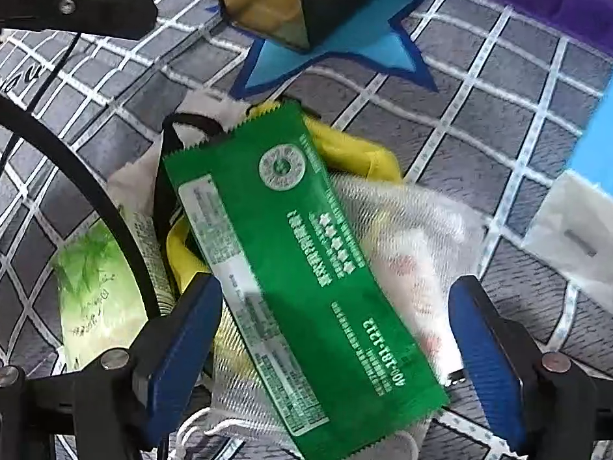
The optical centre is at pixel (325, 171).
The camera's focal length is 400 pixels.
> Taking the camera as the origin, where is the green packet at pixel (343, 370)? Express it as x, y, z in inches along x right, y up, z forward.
0.1, -2.6, 4.9
